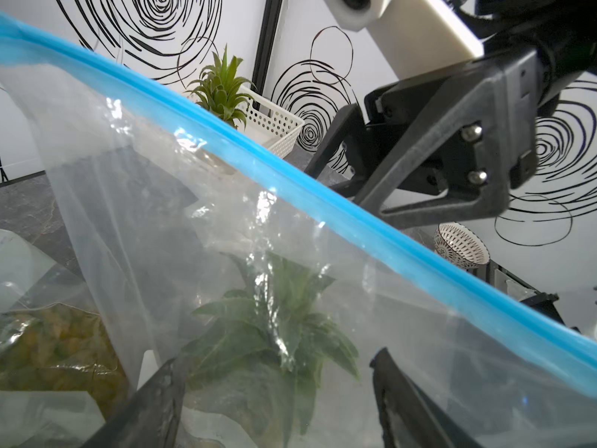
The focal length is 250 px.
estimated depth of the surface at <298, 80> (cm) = 72.1
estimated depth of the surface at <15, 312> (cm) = 17.7
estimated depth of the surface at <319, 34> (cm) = 64.3
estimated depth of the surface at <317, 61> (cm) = 67.3
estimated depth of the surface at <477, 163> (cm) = 12.6
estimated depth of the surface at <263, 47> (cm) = 70.2
